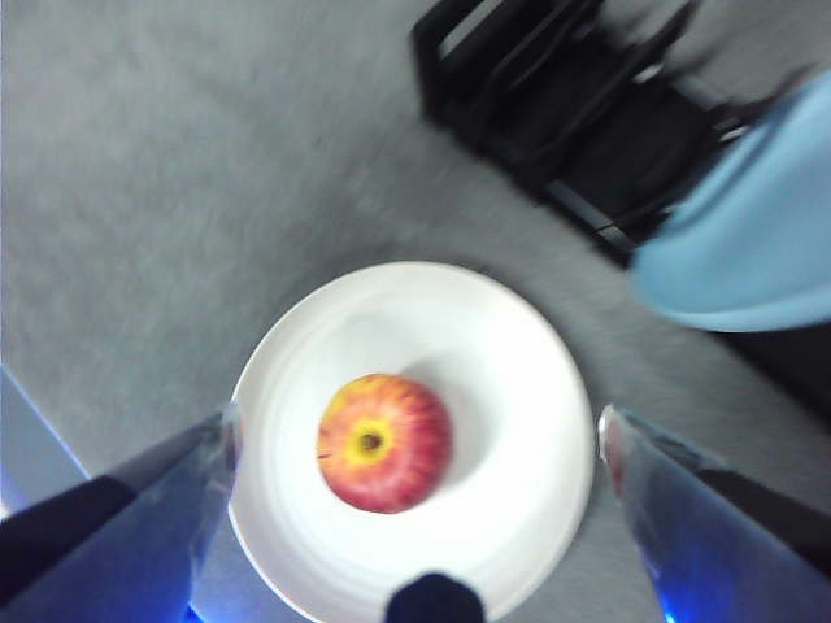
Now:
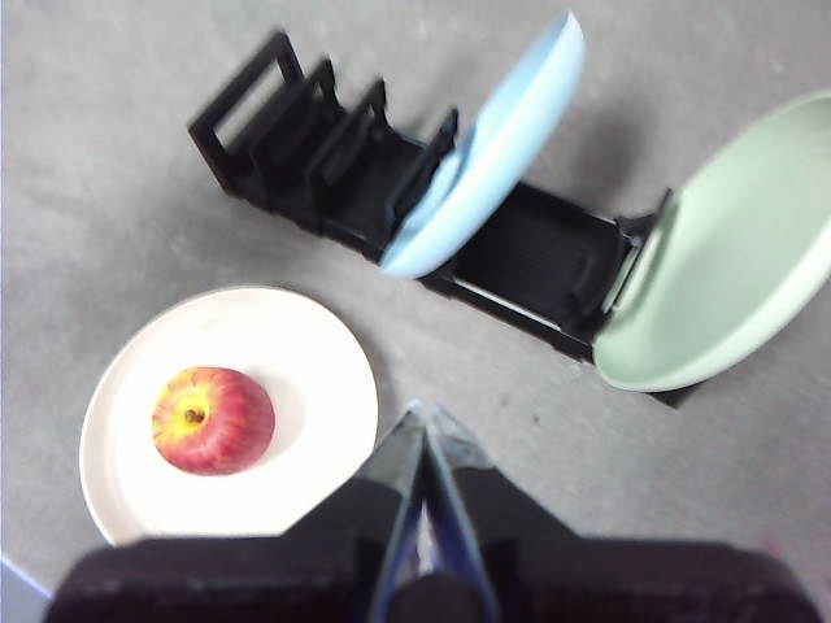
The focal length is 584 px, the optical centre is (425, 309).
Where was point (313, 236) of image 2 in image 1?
[529, 201]
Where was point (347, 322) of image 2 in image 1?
[560, 331]
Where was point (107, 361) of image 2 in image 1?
[259, 312]
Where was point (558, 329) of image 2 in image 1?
out of view
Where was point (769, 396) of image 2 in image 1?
out of view
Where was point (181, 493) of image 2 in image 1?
[330, 506]
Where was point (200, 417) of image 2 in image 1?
[379, 444]
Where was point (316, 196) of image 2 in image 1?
[557, 158]
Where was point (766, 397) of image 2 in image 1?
out of view
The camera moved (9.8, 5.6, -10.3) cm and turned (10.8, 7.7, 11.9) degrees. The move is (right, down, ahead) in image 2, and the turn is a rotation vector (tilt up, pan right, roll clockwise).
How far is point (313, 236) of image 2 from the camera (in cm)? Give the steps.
Match in image 1: (529, 201)
Lens distortion: small
Without the rotation = (529, 201) rotated by (-10.8, -7.7, -11.9) degrees = (436, 302)
Parallax in x = 436 − 313 = 123 px
Pixels from centre = 436 − 425 = 11 px
Depth = (focal length × move right − pixels from centre × move ahead) / parallax = (584 × 9.8 − 11 × (-10.3)) / 123 = (5723.2 − (-113.3)) / 123 = 5836.5 / 123 = 47.5 cm
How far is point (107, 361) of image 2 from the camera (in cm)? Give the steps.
Match in image 1: (259, 312)
Lens distortion: small
Without the rotation = (259, 312) rotated by (-10.8, -7.7, -11.9) degrees = (182, 472)
Parallax in y = 472 − 361 = 111 px
Pixels from centre = 472 − 309 = 163 px
Depth = (focal length × move down − pixels from centre × move ahead) / parallax = (584 × 5.6 − 163 × (-10.3)) / 111 = (3270.4 − (-1678.9)) / 111 = 4949.3 / 111 = 44.6 cm
